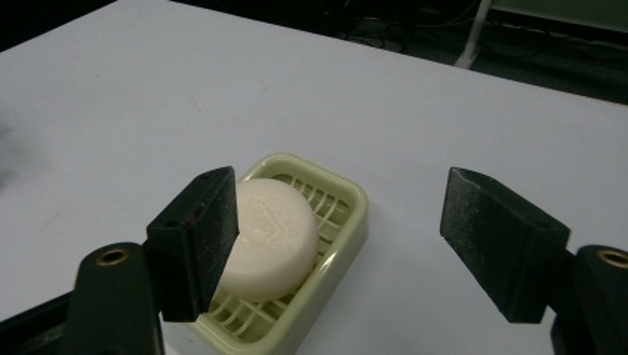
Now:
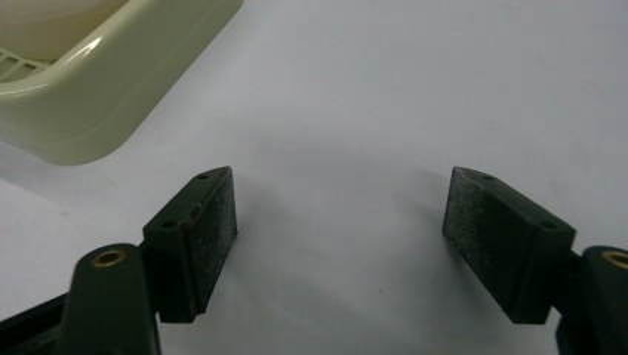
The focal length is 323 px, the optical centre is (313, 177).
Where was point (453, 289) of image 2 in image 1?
out of view
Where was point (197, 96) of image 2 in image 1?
[337, 326]
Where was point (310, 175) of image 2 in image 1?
out of view
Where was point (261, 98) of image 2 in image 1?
[384, 336]
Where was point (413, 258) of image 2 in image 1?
out of view
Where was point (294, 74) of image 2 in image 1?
[408, 315]
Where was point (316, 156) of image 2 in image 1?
out of view
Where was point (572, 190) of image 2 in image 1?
out of view
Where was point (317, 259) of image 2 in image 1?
out of view
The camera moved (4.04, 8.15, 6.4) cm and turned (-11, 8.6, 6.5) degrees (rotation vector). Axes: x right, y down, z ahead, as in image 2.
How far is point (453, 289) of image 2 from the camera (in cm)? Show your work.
In image 1: out of view, so can't triangulate
Estimated depth ≈ 9.7 cm
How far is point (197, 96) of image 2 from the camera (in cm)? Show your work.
In image 1: (337, 326)
Lens distortion: small
Corrected for the turn = (337, 326) rotated by (11, -8.6, -6.5) degrees = (301, 255)
Parallax in y = 255 - 96 = 159 px
Pixels from centre = 255 - 177 = 78 px
Depth = (focal length · move down - pixels from centre · move ahead) / parallax = (323 · 8.15 - 78 · 6.4) / 159 = (2632.45 - 499.2) / 159 = 2133.25 / 159 = 13.4 cm
